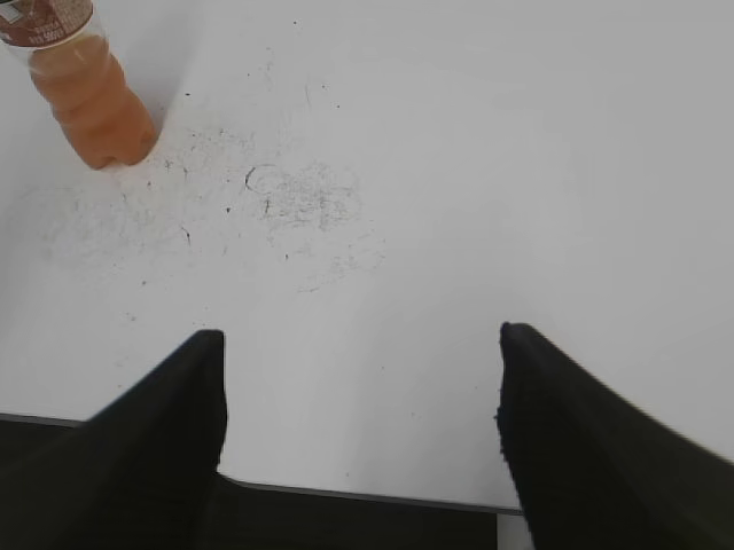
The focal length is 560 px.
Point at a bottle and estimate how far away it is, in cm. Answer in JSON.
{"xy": [86, 91], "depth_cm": 37.2}
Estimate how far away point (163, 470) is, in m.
0.085
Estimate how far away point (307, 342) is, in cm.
35.5
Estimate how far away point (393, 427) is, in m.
0.324
